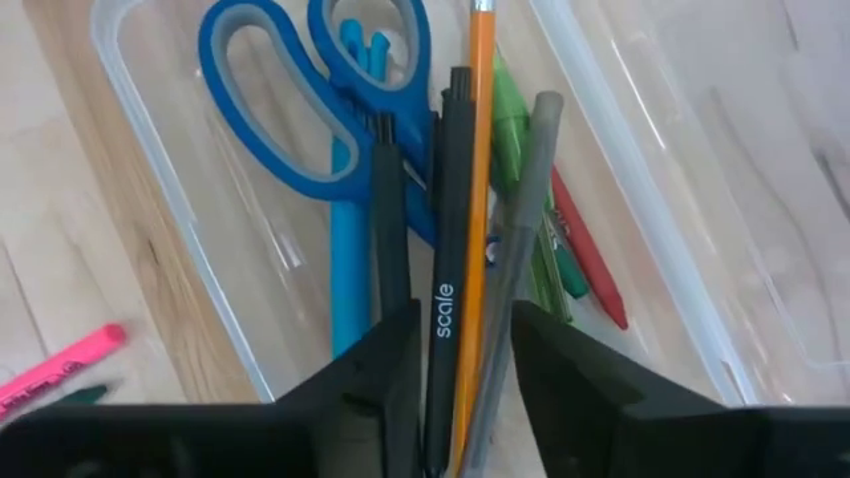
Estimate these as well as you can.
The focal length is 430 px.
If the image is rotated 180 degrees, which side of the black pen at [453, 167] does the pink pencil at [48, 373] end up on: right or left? Right
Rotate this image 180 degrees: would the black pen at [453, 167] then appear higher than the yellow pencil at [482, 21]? Yes
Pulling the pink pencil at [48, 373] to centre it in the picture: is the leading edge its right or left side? Right
